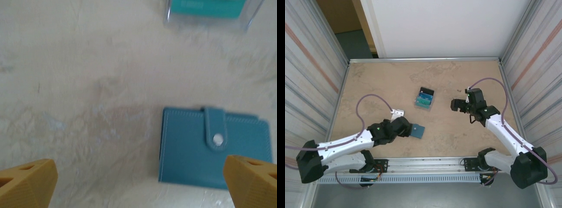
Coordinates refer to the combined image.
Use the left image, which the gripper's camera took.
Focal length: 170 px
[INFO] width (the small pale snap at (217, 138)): 10 mm
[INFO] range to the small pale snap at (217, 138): 162 mm
